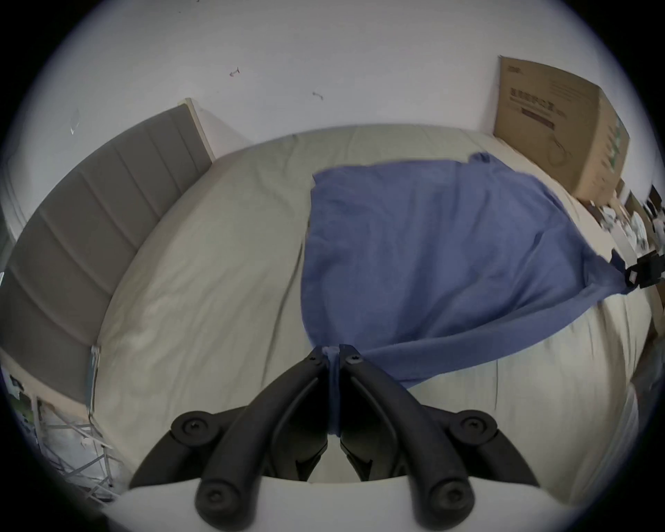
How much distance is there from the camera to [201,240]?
0.336 m

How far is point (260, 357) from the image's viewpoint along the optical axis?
18.4 centimetres

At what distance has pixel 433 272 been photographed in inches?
8.50

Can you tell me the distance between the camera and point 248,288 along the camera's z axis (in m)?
0.243

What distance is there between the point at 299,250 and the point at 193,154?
815 mm

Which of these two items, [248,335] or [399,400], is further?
[248,335]

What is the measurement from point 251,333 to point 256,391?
6.7 centimetres

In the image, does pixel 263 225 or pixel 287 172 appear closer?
pixel 263 225

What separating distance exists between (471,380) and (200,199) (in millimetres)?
702

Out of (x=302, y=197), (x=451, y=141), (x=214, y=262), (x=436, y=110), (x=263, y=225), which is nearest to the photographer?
(x=214, y=262)

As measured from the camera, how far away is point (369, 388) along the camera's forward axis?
69 millimetres

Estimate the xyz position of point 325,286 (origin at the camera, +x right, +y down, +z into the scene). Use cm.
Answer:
(-0.8, 2.2, 22.1)

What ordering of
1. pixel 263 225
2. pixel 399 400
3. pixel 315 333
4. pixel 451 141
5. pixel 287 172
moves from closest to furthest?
pixel 399 400, pixel 315 333, pixel 263 225, pixel 287 172, pixel 451 141

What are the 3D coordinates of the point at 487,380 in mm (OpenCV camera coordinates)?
(151, 111, 131)

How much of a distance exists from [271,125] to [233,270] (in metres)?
0.816

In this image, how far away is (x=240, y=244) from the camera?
0.303m

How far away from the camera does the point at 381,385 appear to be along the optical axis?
69mm

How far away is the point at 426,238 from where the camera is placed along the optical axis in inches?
9.69

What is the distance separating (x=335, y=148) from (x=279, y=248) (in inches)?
16.42

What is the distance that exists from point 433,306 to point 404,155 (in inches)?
16.86

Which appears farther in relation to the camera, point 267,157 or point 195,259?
point 267,157

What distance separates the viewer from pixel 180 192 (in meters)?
0.579

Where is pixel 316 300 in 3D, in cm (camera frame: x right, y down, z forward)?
(-1.8, 3.7, 21.3)
